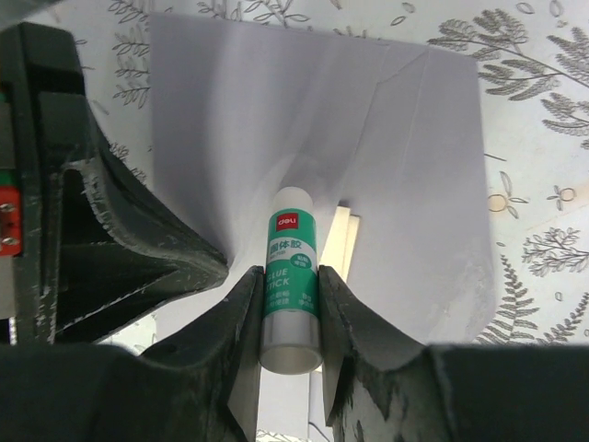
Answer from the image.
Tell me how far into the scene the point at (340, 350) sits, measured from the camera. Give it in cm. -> 7.8 centimeters
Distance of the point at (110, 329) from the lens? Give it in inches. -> 6.1 inches
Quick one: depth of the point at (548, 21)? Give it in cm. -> 14.2 centimeters
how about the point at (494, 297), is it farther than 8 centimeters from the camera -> Yep
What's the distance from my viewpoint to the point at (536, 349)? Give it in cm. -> 3.4 centimeters
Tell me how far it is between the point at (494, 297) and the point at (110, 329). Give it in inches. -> 6.7 inches
